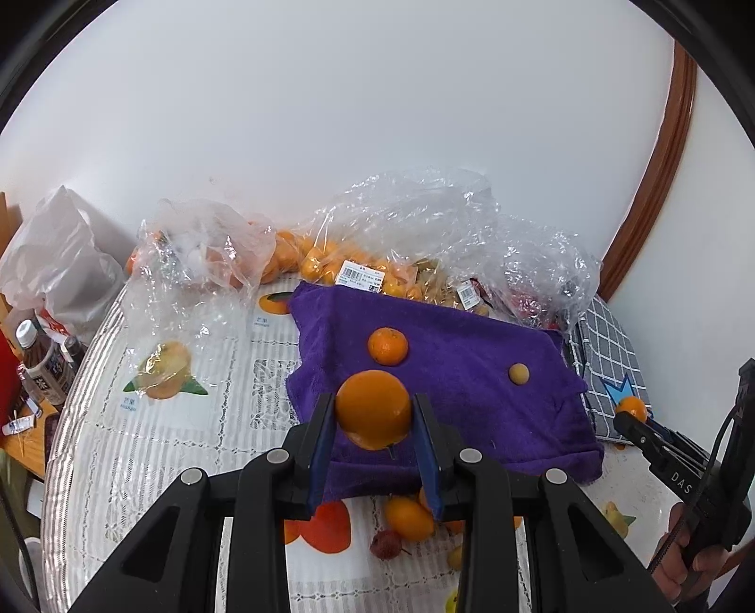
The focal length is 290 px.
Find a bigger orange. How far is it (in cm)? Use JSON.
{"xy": [373, 405], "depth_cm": 10.6}
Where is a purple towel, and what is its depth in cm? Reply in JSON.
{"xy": [533, 426], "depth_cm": 28.9}
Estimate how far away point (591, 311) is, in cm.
43.5
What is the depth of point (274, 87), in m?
0.27
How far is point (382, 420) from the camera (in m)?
0.11
